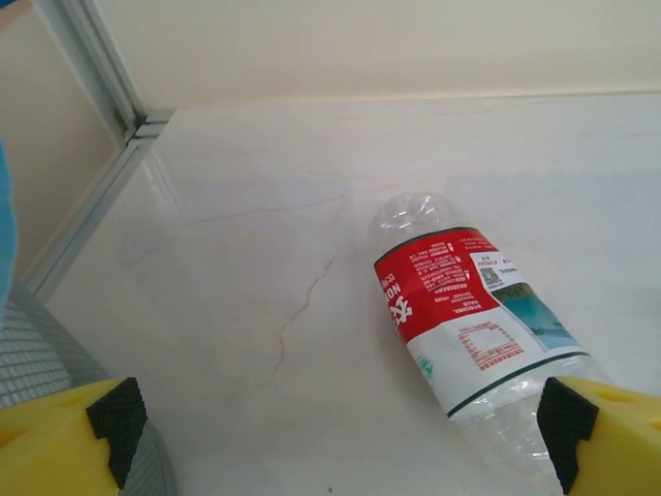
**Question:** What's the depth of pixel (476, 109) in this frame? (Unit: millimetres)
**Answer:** Around 410 millimetres.

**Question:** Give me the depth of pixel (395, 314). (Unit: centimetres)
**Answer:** Pixel (395, 314) sits about 21.7 centimetres away.

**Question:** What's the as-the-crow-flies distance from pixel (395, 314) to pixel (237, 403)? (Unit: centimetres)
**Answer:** Straight line: 10.4 centimetres.

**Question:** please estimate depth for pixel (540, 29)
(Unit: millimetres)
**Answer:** 391 millimetres, roughly.

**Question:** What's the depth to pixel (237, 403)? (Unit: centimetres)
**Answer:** Its depth is about 23.2 centimetres.

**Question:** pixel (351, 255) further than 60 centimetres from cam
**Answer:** No

